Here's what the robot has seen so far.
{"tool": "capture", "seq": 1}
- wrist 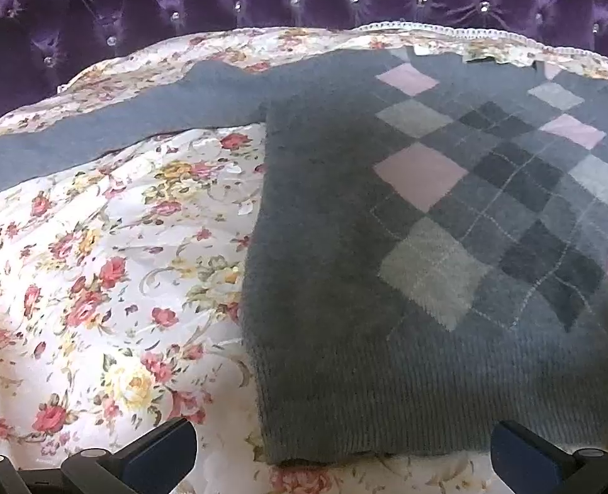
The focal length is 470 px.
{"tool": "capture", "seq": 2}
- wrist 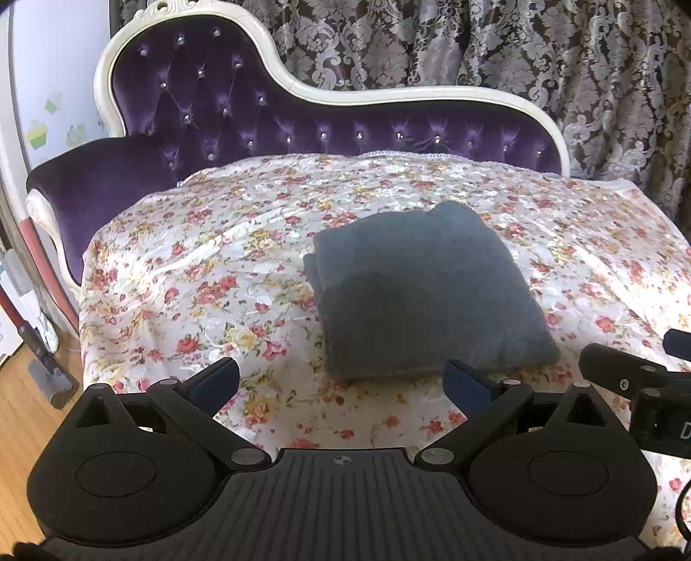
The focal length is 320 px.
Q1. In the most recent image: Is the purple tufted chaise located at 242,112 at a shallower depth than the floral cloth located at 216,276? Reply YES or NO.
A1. NO

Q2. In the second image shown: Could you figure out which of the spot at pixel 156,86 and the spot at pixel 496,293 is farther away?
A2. the spot at pixel 156,86

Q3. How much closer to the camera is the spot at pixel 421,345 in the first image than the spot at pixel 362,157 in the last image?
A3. 534 mm

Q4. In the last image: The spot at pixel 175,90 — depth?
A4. 605 mm

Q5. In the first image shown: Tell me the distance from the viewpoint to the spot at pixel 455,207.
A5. 281 mm

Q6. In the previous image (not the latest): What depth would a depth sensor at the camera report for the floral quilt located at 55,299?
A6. 284 mm

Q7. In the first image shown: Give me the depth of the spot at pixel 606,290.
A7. 216 mm

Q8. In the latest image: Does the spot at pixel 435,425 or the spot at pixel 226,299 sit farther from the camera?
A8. the spot at pixel 226,299

